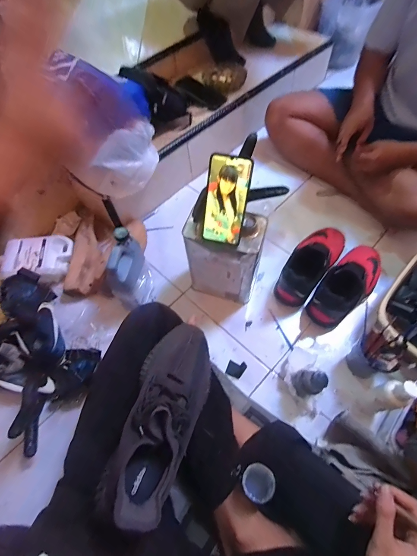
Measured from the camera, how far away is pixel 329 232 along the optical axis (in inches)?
32.14

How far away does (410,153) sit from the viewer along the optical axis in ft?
2.335

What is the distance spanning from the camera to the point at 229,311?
0.767m

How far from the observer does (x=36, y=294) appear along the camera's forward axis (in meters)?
0.762

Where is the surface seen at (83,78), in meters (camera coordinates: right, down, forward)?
(-0.260, -0.415, 0.610)

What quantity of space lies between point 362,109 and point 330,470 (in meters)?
0.808

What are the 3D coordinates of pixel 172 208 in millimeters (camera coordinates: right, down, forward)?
(-118, -224, 948)

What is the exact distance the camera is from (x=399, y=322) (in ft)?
2.154

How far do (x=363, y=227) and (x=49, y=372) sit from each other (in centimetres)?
92.9

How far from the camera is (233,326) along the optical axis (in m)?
0.748

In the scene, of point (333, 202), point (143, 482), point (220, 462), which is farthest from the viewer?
point (333, 202)

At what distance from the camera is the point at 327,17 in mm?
1227

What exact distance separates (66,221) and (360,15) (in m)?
1.460

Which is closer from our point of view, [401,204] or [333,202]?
[401,204]

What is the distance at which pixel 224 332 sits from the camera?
2.427 ft

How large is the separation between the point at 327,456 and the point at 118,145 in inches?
31.83

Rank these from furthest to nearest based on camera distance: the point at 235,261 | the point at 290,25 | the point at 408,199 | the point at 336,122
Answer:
the point at 290,25
the point at 336,122
the point at 408,199
the point at 235,261

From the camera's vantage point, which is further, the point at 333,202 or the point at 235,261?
the point at 333,202

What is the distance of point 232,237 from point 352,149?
477mm

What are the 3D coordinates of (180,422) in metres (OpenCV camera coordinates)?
(-0.042, 0.217, 0.439)

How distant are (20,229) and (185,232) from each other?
52.7cm

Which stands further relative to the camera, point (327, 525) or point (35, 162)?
point (35, 162)

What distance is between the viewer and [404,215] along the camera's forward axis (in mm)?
749
